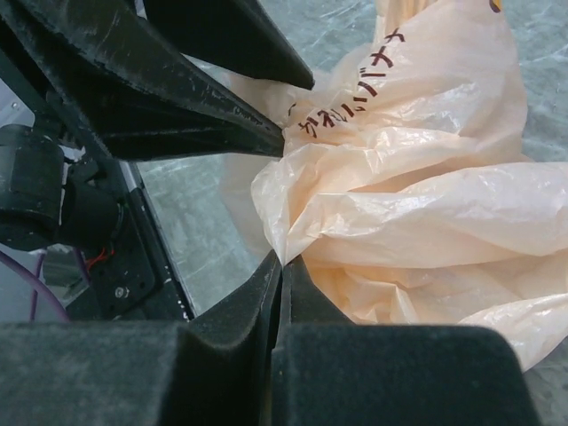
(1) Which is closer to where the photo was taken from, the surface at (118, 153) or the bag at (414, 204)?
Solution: the bag at (414, 204)
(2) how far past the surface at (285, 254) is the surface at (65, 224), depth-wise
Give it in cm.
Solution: I'd say 21.9 centimetres.
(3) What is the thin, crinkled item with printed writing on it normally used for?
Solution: Holding or carrying things
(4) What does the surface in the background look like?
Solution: Grey and slightly mottled
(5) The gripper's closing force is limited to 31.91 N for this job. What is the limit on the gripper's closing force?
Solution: 31.91 N
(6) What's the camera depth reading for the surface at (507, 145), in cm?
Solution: 14.6 centimetres, roughly.
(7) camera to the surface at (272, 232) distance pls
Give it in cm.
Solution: Close to 12.8 centimetres.
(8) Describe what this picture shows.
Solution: Black gripper fingers are at a crumpled, pale peach plastic bag with dark Japanese writing, above a grey surface.
